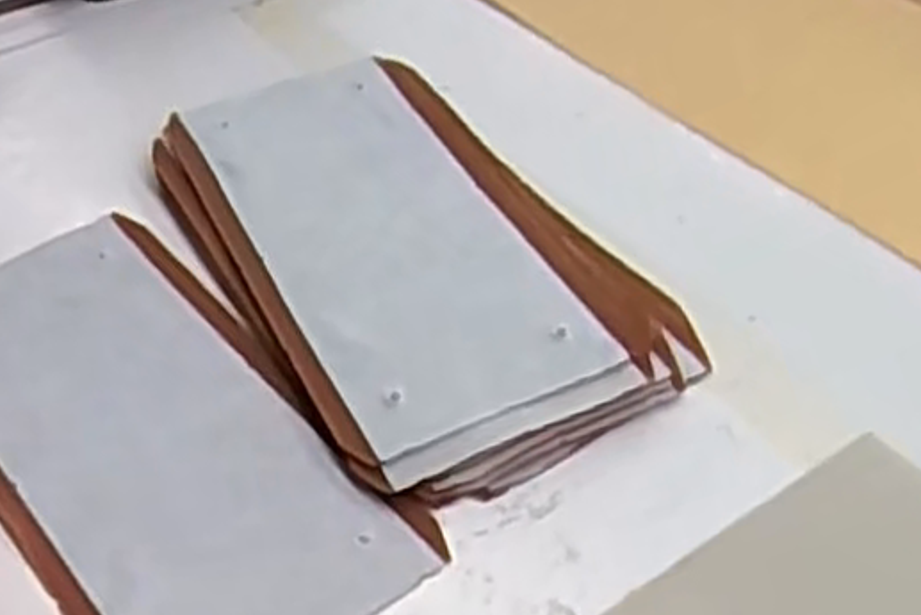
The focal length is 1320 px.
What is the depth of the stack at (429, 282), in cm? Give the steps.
Edge pixels: (295, 78), (565, 457)
True size ≈ 20.9 cm
Size in pixels = √((565 - 295)² + (457 - 78)²) = 465 px
Distance = focal length × true size / size in pixels = 1320 × 20.9 / 465 = 59.3 cm
